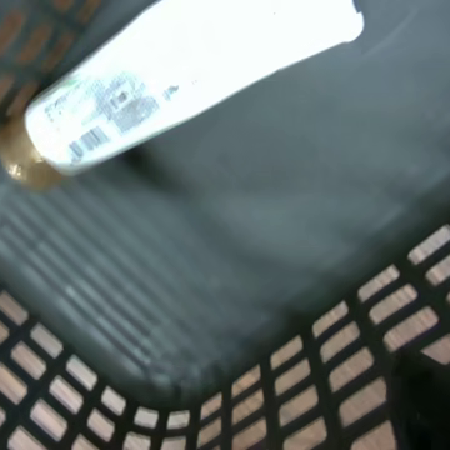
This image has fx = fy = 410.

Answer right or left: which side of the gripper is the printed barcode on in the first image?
Left.
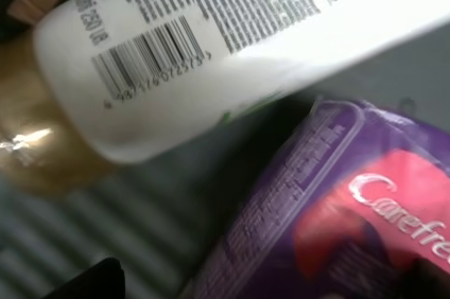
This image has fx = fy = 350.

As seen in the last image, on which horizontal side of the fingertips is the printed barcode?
Left.
